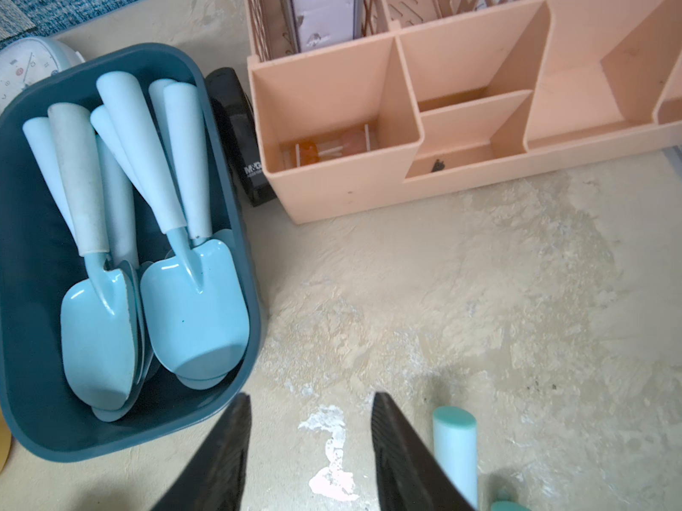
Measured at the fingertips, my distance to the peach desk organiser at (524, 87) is 21 cm.
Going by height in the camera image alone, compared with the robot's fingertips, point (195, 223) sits higher.
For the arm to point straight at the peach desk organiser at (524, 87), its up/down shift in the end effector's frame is 9 cm up.
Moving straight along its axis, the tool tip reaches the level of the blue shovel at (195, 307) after 11 cm.
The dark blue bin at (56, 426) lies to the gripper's left.
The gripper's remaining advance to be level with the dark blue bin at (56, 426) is 5 cm.
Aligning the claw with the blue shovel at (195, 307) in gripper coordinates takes 9 cm to the left and 4 cm down.
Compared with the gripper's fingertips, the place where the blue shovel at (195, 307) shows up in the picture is higher.
